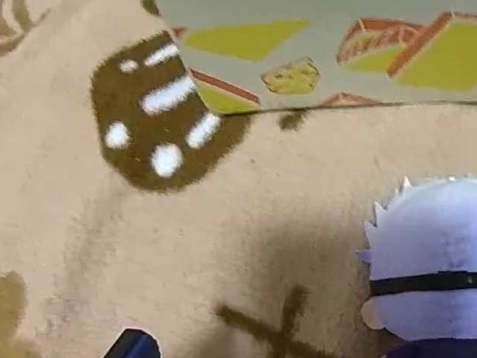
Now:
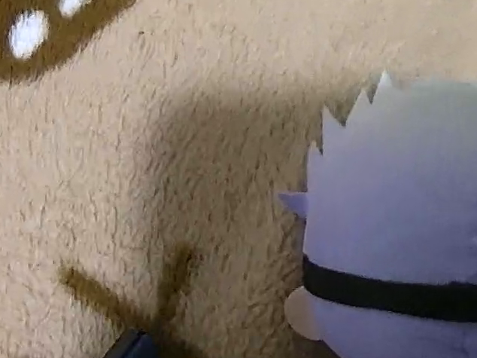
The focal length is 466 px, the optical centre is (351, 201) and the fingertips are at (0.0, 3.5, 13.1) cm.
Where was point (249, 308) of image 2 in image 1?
[340, 317]
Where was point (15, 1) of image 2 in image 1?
[153, 136]
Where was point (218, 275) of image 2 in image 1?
[320, 300]
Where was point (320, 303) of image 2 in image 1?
[378, 301]
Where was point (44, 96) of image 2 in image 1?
[188, 200]
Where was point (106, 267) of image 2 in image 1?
[247, 303]
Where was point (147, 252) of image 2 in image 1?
[274, 291]
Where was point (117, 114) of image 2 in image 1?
[244, 211]
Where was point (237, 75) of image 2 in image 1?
[318, 184]
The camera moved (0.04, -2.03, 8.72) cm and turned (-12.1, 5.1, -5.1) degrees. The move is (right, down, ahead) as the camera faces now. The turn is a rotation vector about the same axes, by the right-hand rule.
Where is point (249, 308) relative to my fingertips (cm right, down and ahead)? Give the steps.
Match in image 1: (340, 317)
Lens distortion: small
Corrected for the turn = (340, 317) rotated by (12.1, -5.1, 5.1) degrees = (293, 214)
Parallax in y = 214 - 308 = -94 px
Pixels from centre = 214 - 201 = 13 px
Depth = (focal length · move down - pixels from centre · move ahead) / parallax = (466 · (-2.03) - 13 · 8.72) / (-94) = (-945.98 - 113.36) / (-94) = -1059.34 / (-94) = 11.3 cm
Right of the camera ≈ -2.6 cm
Down from the camera ≈ 2.7 cm
Offset = (right, down, depth) - fingertips = (-2.6, 2.7, 11.3) - (0.0, 3.5, 13.1) = (-2.6, -0.8, -1.8) cm
Would the fingertips close on that exact spot? maybe
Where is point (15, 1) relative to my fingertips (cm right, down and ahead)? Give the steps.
Match in image 1: (153, 136)
Lens distortion: too large to triangulate
Depth ≈ 12.5 cm
Right of the camera ≈ -12.3 cm
Down from the camera ≈ -7.3 cm
Offset = (right, down, depth) - fingertips = (-12.3, -7.3, 12.5) - (0.0, 3.5, 13.1) = (-12.3, -10.8, -0.6) cm
Would the fingertips close on that exact spot? no
